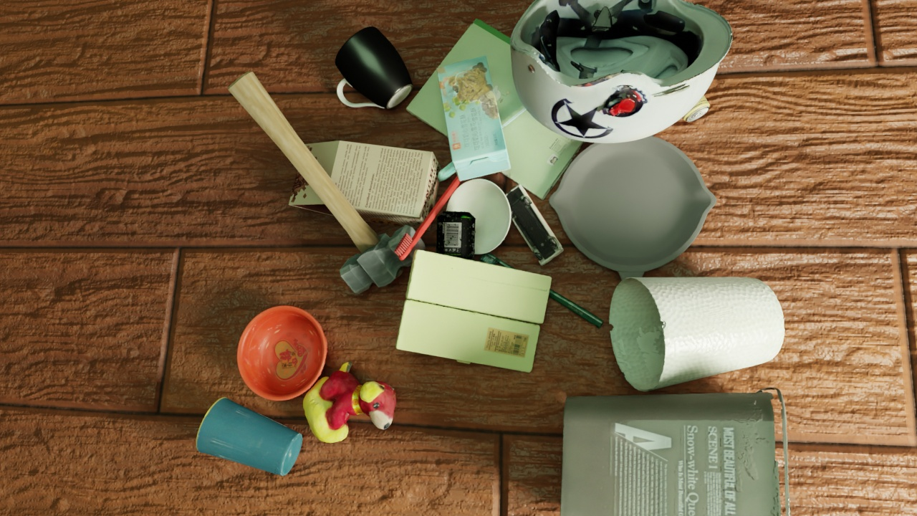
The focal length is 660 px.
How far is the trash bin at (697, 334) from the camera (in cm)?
78.4
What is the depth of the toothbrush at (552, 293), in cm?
89.4
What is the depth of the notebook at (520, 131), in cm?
96.4
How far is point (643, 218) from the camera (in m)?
0.869
